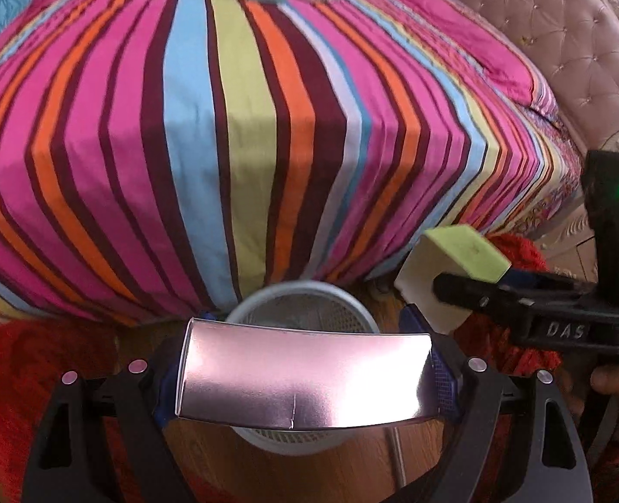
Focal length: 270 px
how far away is the surface at (254, 423) from the camera in this shot
Answer in centimeters.
6.5 centimeters
Say which is more distant from the camera: the surface at (522, 229) or the surface at (346, 267).
the surface at (522, 229)
The surface at (306, 412) is it farther from camera than the surface at (321, 152)?
no
Need depth of the surface at (89, 325) from the camera. Answer in centimeters.
27.0 centimeters
Depth estimate for the surface at (273, 109), please. Answer in centimeters.
14.4 centimeters
